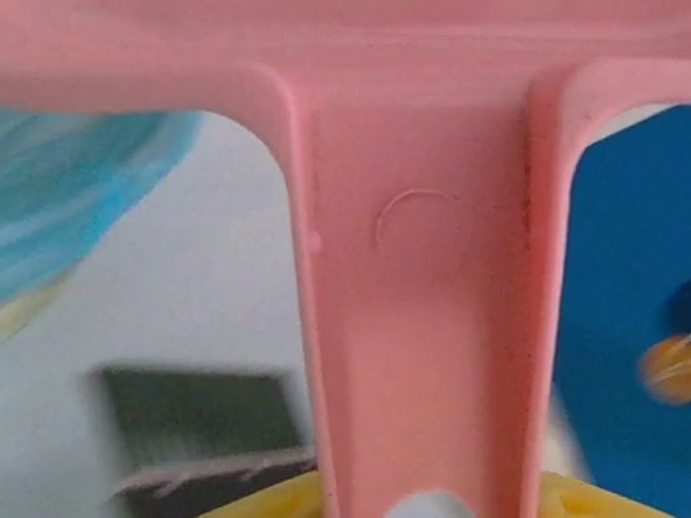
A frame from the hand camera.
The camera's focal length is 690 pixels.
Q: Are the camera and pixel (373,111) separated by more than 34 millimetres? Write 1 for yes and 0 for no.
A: 1
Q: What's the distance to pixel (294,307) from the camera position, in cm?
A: The depth is 65.0 centimetres.
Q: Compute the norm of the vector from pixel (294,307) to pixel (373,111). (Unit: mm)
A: Somewhere around 589 millimetres.
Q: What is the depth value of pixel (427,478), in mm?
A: It's roughly 75 millimetres from the lens.
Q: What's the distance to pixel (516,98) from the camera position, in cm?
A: I'd say 6.4 centimetres.
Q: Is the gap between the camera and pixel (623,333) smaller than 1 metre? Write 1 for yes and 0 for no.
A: 1
